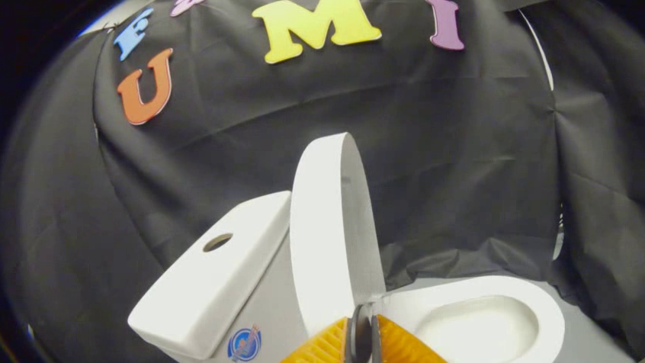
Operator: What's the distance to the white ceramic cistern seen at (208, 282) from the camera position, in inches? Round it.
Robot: 8 inches
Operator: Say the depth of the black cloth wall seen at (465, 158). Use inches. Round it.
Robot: 34 inches
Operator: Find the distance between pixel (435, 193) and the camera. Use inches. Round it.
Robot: 37 inches
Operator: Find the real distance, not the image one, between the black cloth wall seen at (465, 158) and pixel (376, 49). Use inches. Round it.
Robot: 23 inches
